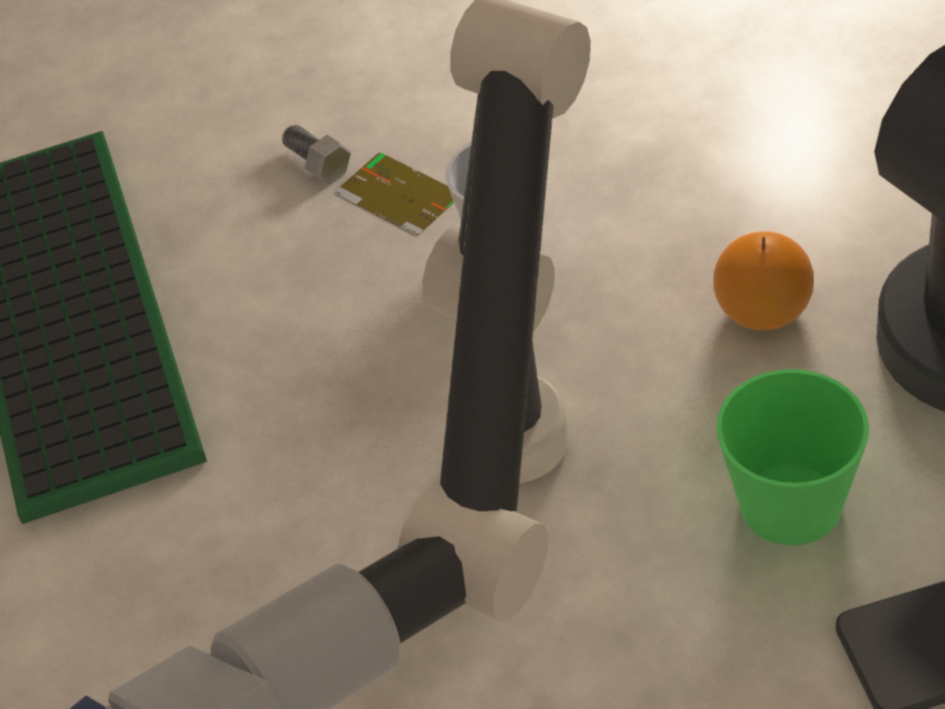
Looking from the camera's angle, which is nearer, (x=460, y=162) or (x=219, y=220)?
(x=460, y=162)

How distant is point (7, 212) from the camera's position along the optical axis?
143.1cm

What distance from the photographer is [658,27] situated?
4.957 feet

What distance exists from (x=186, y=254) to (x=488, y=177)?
441mm

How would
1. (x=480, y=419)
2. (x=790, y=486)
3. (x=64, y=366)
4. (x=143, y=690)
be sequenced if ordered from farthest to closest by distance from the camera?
(x=64, y=366) → (x=790, y=486) → (x=480, y=419) → (x=143, y=690)

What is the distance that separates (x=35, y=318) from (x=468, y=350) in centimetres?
47.4

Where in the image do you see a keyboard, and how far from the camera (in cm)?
[81, 338], 133.3 cm

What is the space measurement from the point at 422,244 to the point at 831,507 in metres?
0.396

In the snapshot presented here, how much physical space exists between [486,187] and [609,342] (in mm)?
298

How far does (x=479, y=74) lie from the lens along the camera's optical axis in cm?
104.9

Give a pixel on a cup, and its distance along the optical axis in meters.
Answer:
(792,448), 1.192 meters

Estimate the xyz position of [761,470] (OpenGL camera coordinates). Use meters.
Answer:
(0.187, -0.075, -1.199)

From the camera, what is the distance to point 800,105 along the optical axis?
143.0 cm

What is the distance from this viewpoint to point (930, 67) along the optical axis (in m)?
1.115

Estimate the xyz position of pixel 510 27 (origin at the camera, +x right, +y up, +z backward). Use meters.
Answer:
(0.021, 0.183, -1.038)

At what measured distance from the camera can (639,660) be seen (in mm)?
1123

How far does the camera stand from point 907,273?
4.122ft

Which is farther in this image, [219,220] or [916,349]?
[219,220]

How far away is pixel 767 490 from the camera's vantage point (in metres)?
1.109
